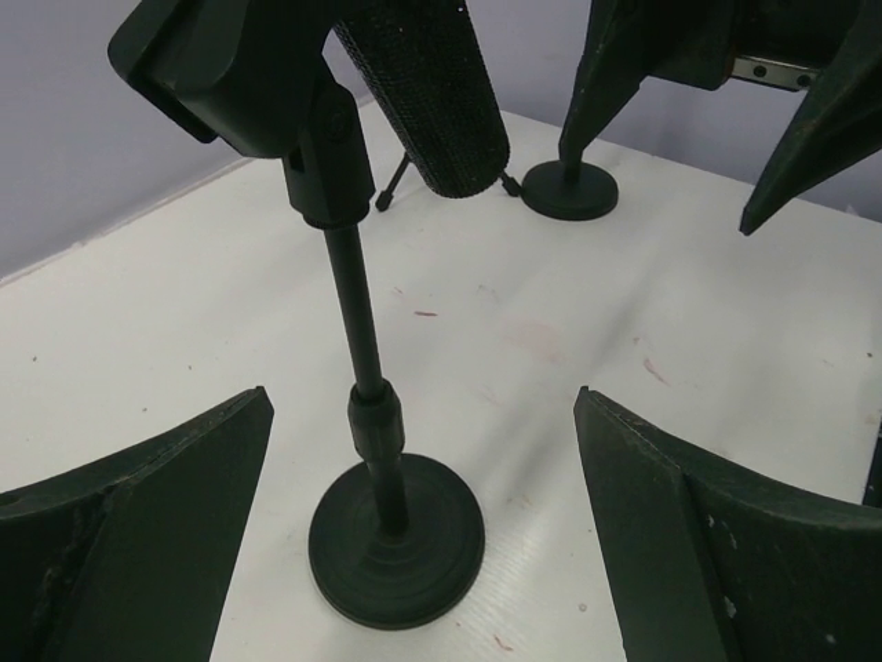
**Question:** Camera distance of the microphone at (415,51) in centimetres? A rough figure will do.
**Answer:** That's 16 centimeters.

